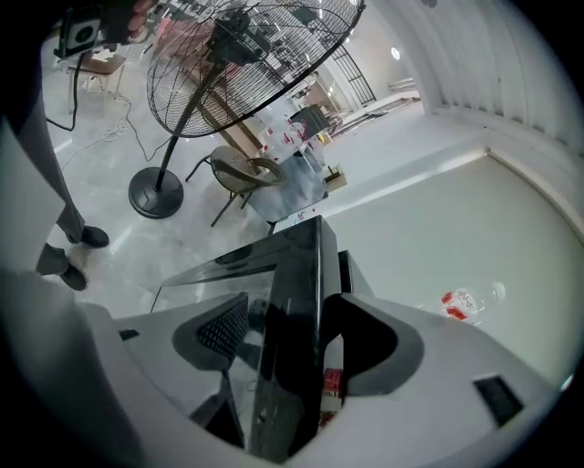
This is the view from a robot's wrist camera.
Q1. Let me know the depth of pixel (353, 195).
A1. 1273 millimetres

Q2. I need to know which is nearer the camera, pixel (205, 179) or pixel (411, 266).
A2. Pixel (411, 266)

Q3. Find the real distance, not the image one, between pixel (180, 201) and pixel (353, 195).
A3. 1496 millimetres

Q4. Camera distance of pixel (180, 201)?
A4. 846 millimetres

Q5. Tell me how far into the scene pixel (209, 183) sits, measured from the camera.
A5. 1159 millimetres

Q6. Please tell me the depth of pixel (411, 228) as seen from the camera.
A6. 832 millimetres

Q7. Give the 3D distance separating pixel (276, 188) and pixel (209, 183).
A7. 654 millimetres

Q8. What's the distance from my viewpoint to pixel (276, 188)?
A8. 1353 millimetres

